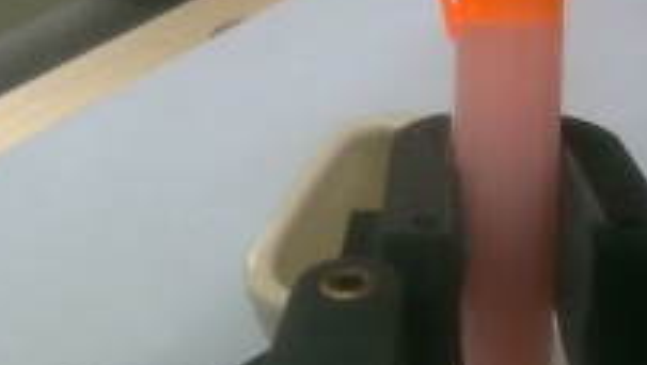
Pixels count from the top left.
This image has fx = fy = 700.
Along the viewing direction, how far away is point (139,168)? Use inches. about 15.8 in
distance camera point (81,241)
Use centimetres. about 36.3 cm
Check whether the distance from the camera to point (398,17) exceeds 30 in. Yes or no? no
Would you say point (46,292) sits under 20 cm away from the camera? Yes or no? no
